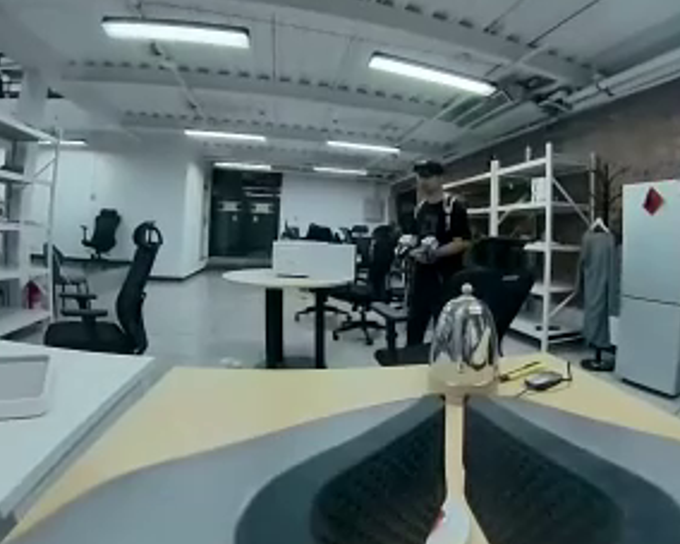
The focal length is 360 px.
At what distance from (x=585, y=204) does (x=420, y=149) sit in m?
3.031

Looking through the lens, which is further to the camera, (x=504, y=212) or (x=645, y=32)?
(x=504, y=212)

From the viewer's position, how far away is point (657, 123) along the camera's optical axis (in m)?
2.116

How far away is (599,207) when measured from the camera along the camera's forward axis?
2.773 meters

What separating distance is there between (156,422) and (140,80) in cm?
439.9

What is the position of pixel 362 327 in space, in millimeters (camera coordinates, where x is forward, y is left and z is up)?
(3884, -229, -586)

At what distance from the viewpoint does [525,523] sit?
0.224 ft

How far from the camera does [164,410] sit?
2.222 feet

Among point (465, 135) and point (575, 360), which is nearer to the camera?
point (575, 360)

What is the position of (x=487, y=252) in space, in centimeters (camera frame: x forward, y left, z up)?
(131.6, -56.3, 6.7)

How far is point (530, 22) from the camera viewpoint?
2.186 m

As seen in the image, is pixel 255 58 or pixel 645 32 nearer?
pixel 645 32

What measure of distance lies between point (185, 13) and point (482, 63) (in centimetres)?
272.0

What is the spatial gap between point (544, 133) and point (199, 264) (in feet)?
18.629

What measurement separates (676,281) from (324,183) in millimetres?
4973

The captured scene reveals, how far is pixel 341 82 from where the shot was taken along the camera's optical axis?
3.909 meters

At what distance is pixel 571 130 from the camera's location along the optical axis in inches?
123.27

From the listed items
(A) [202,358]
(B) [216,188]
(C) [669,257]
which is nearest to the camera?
(C) [669,257]

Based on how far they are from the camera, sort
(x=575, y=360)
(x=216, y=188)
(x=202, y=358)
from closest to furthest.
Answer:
(x=575, y=360)
(x=202, y=358)
(x=216, y=188)

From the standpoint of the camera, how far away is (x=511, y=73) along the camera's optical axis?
9.983 feet

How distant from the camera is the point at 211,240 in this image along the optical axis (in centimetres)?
588.5

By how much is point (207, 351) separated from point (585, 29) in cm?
425.6

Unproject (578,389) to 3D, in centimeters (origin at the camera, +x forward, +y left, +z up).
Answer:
(67.8, -50.9, -28.1)
